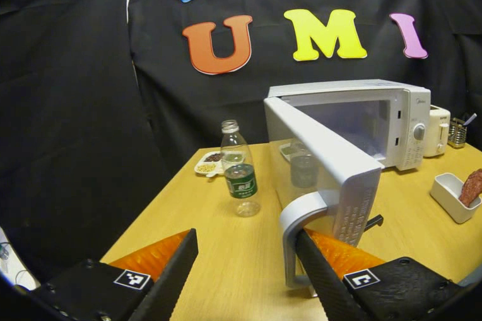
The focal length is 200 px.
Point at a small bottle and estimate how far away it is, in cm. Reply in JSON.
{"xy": [237, 158], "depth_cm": 34.6}
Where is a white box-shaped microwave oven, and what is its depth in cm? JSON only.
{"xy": [371, 109], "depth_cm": 46.5}
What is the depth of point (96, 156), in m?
0.596
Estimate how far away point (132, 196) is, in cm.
72.2
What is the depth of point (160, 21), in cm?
66.4
